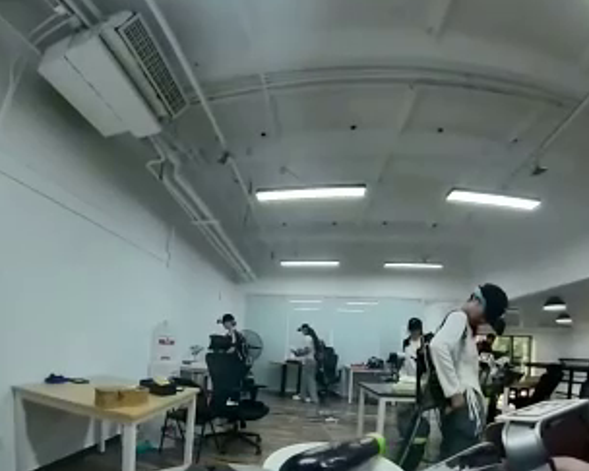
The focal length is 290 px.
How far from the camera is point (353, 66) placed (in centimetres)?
268.0

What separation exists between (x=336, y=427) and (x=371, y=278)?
340.2cm

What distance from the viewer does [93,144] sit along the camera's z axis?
231.3 cm

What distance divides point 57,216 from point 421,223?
631.9 cm

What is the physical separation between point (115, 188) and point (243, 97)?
1513 millimetres

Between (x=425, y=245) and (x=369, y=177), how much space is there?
9.521ft

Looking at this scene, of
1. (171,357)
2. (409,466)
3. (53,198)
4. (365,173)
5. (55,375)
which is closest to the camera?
(409,466)

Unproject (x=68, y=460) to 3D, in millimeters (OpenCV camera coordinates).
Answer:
(-1735, 1728, 1390)

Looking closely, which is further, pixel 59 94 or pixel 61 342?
pixel 59 94

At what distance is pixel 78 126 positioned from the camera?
2.11 m

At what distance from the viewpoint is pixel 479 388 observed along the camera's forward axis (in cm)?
142.8

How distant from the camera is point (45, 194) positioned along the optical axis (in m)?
1.71

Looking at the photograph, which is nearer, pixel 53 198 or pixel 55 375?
pixel 55 375

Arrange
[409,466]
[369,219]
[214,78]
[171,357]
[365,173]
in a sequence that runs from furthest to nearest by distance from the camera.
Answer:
[369,219] → [365,173] → [171,357] → [214,78] → [409,466]

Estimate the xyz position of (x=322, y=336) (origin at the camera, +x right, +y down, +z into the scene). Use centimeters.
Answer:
(64.1, 203.0, 593.6)

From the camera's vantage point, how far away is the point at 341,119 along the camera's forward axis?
142.31 inches

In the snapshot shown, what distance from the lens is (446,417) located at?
1.38 meters

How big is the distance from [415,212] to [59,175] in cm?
571.2

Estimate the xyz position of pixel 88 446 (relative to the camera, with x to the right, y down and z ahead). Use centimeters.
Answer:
(-172.8, 177.5, 165.0)

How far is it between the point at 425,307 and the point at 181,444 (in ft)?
18.57

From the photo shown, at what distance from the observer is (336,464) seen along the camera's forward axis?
22.6 centimetres

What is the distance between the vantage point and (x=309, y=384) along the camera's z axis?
217.84 inches

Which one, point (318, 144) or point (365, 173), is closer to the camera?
point (318, 144)
